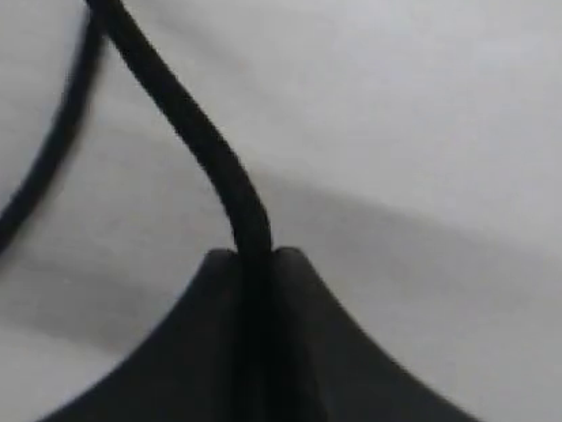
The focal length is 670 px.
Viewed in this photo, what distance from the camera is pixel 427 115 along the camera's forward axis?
205 millimetres

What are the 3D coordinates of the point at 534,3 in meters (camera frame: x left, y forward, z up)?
(-0.075, 0.201, 0.062)

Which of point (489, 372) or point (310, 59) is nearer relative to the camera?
point (310, 59)

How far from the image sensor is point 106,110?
190mm

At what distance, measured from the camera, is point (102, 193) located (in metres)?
0.197

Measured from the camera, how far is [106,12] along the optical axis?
0.419ft

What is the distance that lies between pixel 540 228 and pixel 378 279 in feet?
0.176

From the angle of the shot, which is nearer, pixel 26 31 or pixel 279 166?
pixel 26 31

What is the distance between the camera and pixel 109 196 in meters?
0.197

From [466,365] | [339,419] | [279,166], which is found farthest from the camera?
[466,365]

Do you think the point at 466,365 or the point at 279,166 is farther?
the point at 466,365

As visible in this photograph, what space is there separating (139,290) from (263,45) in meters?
0.083

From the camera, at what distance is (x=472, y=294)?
223mm

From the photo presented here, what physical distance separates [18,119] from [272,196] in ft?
0.256

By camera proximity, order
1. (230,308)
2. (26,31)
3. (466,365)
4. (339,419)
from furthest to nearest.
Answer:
(466,365)
(26,31)
(230,308)
(339,419)

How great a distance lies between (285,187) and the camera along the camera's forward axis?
8.05 inches

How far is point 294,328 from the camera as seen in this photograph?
91mm

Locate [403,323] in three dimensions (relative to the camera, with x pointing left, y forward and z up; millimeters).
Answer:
(-39, 222, -35)

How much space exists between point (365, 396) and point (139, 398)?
23 millimetres

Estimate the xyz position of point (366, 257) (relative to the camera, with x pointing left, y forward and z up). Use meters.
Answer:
(-0.027, 0.215, -0.014)

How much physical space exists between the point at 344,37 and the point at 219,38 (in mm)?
37

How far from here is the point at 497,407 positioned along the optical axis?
0.236 metres

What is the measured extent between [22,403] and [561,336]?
173mm
